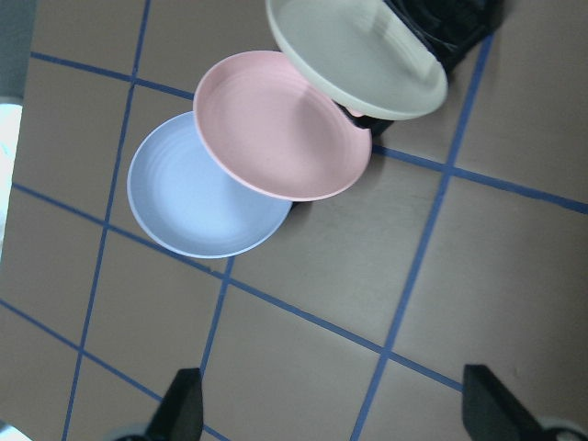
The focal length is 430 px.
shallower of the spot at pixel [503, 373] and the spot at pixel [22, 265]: the spot at pixel [503, 373]
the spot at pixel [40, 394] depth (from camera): 79 cm
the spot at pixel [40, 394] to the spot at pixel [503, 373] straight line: 79 cm
